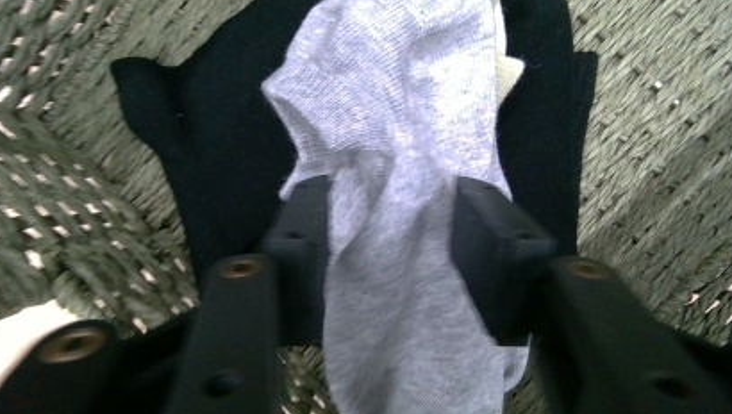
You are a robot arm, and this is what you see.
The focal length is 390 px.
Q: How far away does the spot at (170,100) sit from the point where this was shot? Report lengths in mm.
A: Roughly 148 millimeters.
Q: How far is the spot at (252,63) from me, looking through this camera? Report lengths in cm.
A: Roughly 15.0 centimeters.
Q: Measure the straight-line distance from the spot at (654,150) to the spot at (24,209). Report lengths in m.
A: Roughly 0.224 meters.
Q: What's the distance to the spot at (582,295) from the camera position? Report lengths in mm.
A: Roughly 66 millimeters.
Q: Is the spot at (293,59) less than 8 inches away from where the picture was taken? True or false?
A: True.
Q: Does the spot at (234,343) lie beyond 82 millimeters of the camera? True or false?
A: False.
